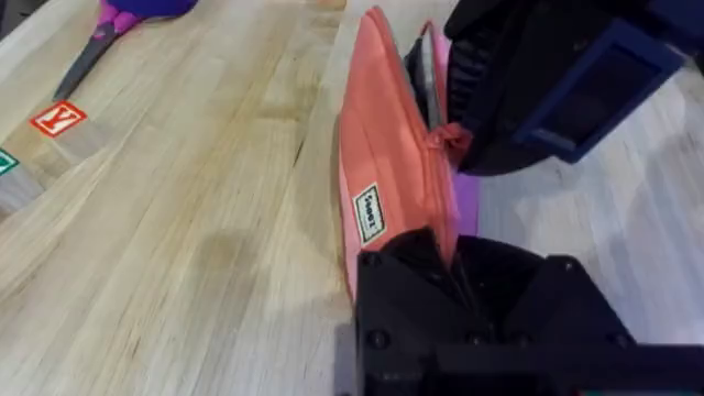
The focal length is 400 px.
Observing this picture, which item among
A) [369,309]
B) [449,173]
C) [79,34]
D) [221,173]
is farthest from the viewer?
[79,34]

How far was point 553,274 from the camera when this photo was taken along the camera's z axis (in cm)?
12.7

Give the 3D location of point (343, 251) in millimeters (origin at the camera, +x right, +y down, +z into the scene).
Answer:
(-3, 33, 271)

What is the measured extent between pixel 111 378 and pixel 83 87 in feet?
0.85

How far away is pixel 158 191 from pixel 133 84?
127mm

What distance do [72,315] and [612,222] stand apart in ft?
1.22

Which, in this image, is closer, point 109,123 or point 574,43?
point 574,43

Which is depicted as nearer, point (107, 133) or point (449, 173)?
point (449, 173)

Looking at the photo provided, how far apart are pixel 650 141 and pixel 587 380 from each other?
0.34 m

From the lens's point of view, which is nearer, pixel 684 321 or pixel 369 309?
pixel 369 309

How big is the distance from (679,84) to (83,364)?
54.0 centimetres

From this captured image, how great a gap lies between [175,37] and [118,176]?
0.17 meters

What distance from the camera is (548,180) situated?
316 millimetres

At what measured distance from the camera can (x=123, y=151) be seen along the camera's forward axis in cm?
31.7

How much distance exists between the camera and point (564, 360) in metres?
0.09

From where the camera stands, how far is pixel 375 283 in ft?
0.43

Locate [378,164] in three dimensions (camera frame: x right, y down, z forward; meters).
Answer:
(0.017, -0.022, 0.230)

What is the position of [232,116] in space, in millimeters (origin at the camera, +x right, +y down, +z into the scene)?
(-99, -74, 342)

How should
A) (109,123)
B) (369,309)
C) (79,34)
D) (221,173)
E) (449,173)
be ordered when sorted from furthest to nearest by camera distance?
(79,34) → (109,123) → (221,173) → (449,173) → (369,309)

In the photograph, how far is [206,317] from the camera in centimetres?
24.8

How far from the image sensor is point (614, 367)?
0.287 ft

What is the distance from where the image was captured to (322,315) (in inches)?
9.88

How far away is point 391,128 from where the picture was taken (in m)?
0.22
